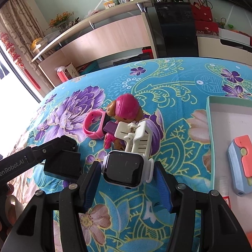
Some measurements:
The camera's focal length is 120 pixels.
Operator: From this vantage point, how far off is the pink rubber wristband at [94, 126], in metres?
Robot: Approx. 0.216 metres.
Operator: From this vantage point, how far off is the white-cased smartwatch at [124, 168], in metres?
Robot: Approx. 0.103 metres.
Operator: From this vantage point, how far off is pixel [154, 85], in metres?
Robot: Approx. 0.231 metres.
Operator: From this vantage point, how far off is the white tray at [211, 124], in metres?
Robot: Approx. 0.113 metres.
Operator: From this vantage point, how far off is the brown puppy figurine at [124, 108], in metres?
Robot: Approx. 0.139 metres.
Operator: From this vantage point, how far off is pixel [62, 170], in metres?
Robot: Approx. 0.135 metres.
